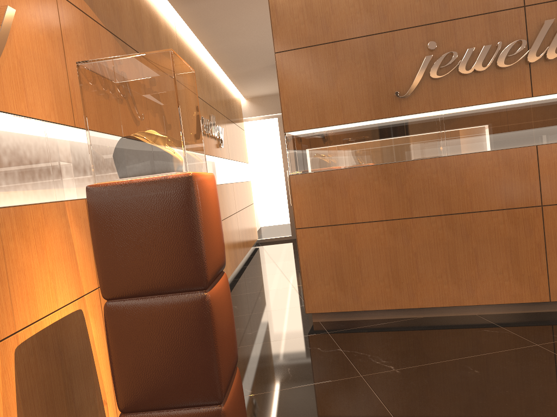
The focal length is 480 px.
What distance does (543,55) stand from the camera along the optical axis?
3.98 metres

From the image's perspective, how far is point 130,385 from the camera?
6.58ft

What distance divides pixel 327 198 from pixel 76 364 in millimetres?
2703

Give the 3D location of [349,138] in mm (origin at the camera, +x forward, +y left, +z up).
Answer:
(4418, -650, 645)

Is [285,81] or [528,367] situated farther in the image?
[285,81]

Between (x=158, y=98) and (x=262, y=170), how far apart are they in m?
9.13

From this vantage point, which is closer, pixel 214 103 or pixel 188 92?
pixel 188 92

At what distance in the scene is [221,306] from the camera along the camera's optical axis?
82.5 inches

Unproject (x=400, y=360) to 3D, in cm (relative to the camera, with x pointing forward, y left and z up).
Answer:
(354, -90, -112)

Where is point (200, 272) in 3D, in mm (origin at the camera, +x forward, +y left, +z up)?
(1961, 317, -262)

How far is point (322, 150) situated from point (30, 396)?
124 inches

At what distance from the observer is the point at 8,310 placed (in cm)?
194

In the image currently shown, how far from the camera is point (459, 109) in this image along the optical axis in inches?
164

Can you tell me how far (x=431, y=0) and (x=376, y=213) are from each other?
1896mm

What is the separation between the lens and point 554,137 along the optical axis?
4018 millimetres

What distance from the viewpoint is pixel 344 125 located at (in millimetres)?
4417

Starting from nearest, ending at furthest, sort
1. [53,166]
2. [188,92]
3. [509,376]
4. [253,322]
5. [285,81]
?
1. [188,92]
2. [53,166]
3. [509,376]
4. [285,81]
5. [253,322]

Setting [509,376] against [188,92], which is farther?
[509,376]

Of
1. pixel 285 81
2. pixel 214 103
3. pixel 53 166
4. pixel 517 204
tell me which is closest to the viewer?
pixel 53 166

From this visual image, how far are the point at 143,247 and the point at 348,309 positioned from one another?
2.98 meters

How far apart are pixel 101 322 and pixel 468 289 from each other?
3.10m

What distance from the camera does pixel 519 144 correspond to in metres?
4.09

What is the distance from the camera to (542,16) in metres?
3.96
